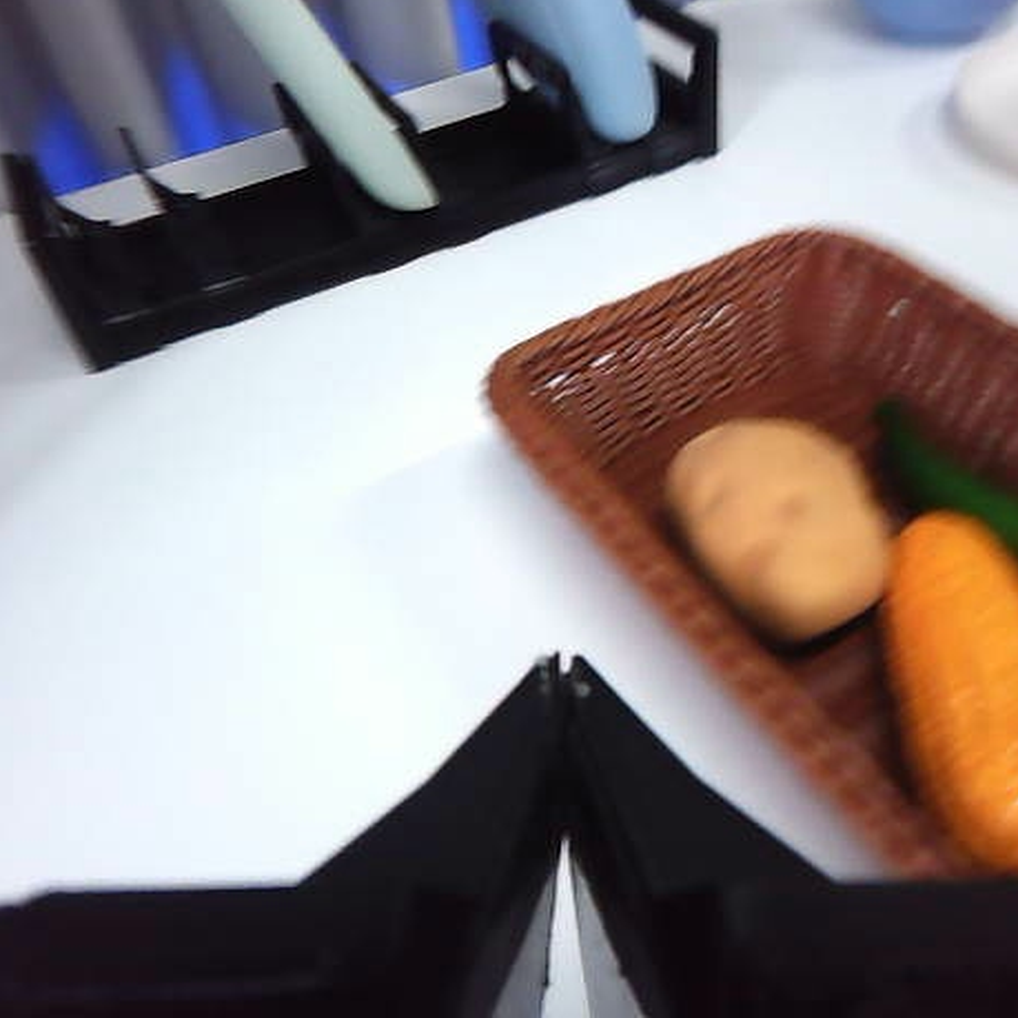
Prompt: Would shoving the basket located at (808, 324) rightward bring it closer to the middle of the picture?
Response: No.

Prompt: If the picture were flipped upside down, would the potato located at (779, 517) be above the corn located at (1012, 752)?
Response: No.

Prompt: If the arm must grab whichever item is horizontally nearer the left edge of the image, which does it take, the potato located at (779, 517) or the corn located at (1012, 752)?
Response: The potato.

Prompt: Which half of the picture (left or right) would you mask so that the part of the basket located at (808, 324) stays visible?
Response: Left.

